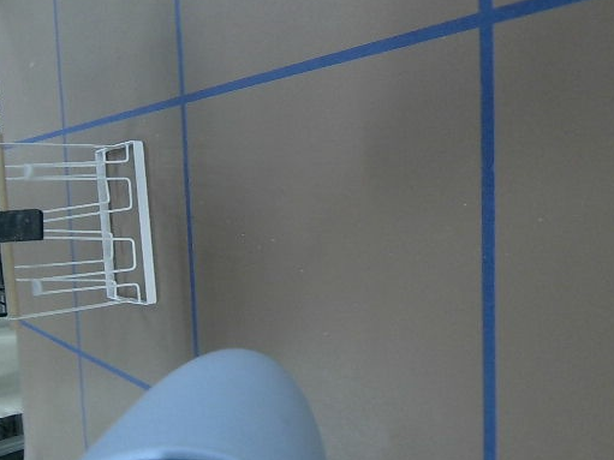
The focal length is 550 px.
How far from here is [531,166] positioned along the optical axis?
373mm

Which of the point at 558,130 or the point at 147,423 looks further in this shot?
the point at 558,130

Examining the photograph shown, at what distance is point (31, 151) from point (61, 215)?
199 mm

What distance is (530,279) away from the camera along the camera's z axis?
1.243ft

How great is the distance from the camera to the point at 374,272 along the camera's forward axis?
1.564 feet

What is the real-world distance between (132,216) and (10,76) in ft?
2.037

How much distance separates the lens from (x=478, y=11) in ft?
1.281

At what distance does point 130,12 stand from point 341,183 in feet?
1.496

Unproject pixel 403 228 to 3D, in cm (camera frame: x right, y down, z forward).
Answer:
(7.7, -0.1, 45.1)

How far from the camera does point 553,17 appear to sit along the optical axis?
355mm

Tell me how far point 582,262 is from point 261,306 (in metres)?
0.332

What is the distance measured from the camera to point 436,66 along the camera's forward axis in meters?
0.417

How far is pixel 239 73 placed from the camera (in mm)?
590

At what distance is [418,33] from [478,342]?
0.777 feet

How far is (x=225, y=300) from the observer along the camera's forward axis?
2.109 ft

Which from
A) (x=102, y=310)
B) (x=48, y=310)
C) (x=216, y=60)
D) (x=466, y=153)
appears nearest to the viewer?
(x=466, y=153)

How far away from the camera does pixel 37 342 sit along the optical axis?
1152 millimetres

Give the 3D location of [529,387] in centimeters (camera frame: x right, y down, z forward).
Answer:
(15.2, 10.8, 38.6)

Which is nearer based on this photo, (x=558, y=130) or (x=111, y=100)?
(x=558, y=130)

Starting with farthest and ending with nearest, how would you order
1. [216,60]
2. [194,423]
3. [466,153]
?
[216,60], [466,153], [194,423]

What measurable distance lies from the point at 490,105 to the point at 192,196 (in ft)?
1.297

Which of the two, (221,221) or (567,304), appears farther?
(221,221)

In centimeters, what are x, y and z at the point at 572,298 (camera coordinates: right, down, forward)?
(16.9, 4.4, 36.1)
